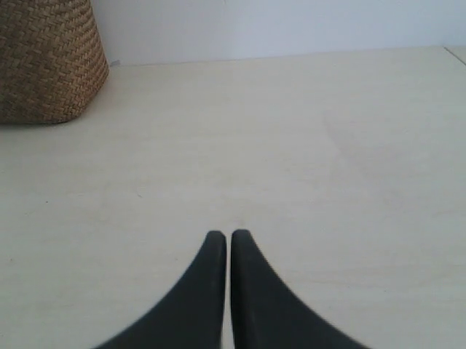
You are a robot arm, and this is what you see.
How far to the side of the end effector does the basket at [54, 67] lie? A rough figure will do. Left by 22cm.
How far in front of the end effector tip, along its axis, is the basket at [54, 67]? A rough figure will do. 36cm.
